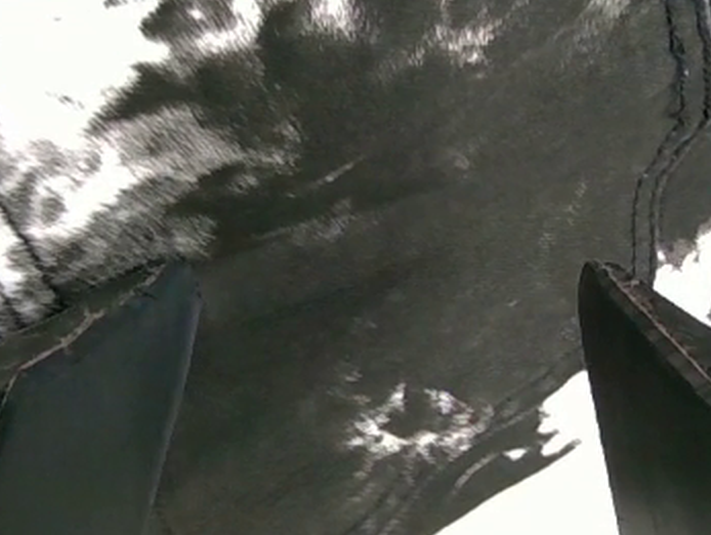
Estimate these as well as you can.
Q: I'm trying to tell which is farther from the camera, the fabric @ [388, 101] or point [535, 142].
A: point [535, 142]
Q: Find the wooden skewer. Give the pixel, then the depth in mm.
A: I can't spot any wooden skewer.
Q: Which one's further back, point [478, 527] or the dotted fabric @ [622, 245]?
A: I'd need a view that shows the dotted fabric, and this one doesn't.
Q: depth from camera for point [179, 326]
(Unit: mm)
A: about 147 millimetres
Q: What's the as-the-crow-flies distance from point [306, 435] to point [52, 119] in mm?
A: about 99 millimetres
